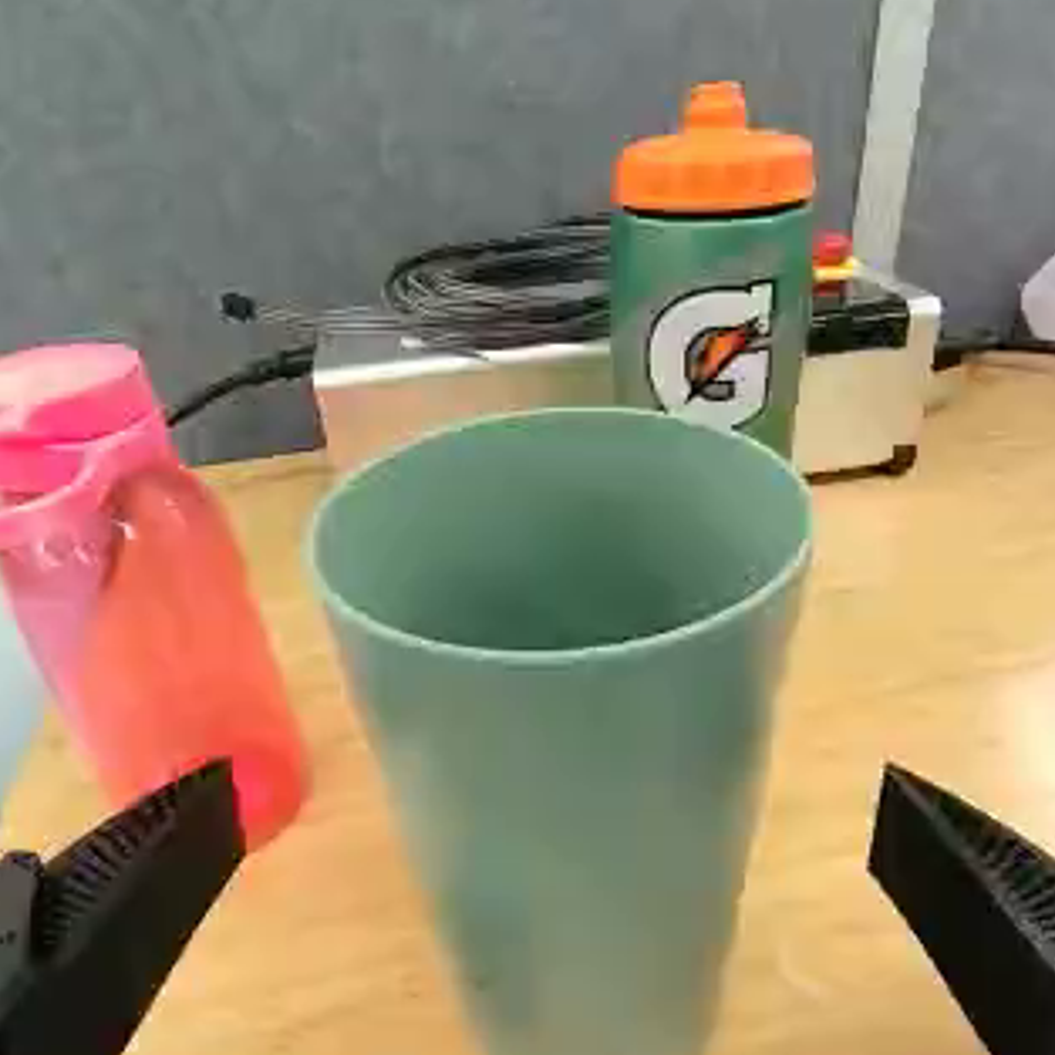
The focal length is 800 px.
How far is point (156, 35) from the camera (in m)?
0.48
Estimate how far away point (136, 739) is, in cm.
25.7
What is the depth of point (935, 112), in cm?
59.0
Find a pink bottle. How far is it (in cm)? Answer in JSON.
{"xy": [112, 547], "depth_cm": 22.3}
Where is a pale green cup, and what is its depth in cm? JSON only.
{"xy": [554, 584], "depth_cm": 19.4}
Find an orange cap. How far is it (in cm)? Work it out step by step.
Location: (719, 163)
Edge pixels: (628, 146), (810, 146)
Apparent span = 810 - 628 = 182 px
Physical span ≈ 6.1 cm
Depth = focal length × physical span / apparent span = 800 × 6.1 / 182 = 26.8 cm
